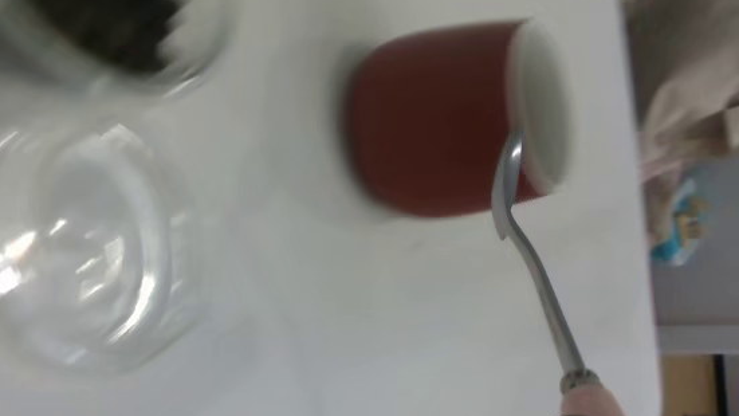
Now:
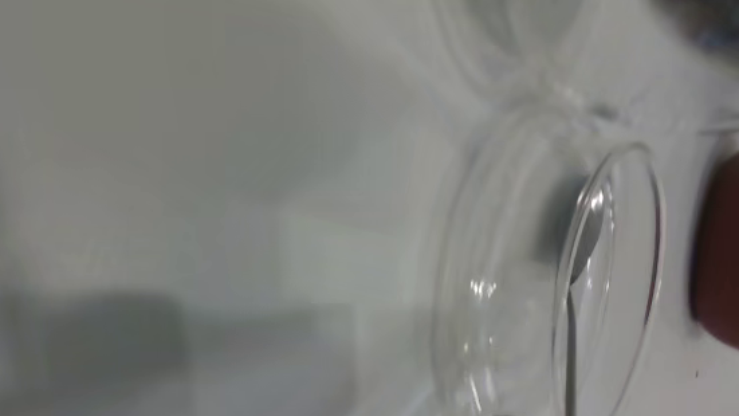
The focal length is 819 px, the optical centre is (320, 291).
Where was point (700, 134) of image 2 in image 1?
[318, 55]
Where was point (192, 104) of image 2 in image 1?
out of view
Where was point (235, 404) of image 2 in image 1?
out of view
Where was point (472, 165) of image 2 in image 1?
out of view
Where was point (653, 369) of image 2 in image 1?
[345, 263]
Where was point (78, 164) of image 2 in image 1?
out of view
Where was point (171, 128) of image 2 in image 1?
out of view
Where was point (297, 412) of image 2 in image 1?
out of view
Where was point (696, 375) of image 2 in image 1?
[419, 246]
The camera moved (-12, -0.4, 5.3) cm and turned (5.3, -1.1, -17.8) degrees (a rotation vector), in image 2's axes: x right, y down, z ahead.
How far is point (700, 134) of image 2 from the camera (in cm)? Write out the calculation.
Same point in image 1: (318, 55)
Lens distortion: small
With the camera's turn undone = (318, 55) rotated by (-5.3, 1.1, 17.8) degrees = (393, 147)
Shift in x = 393 - 700 = -307 px
Pixels from centre = 393 - 320 = 73 px
Depth = (focal length × move right - pixels from centre × move ahead) / shift = (819 × (-12) - 73 × 5.3) / (-307) = (-9828 - 386.9) / (-307) = -10214.9 / (-307) = 33.3 cm
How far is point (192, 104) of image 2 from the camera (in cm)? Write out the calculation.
Same point in image 1: out of view, so can't triangulate
Depth by eye ≈ 12.3 cm
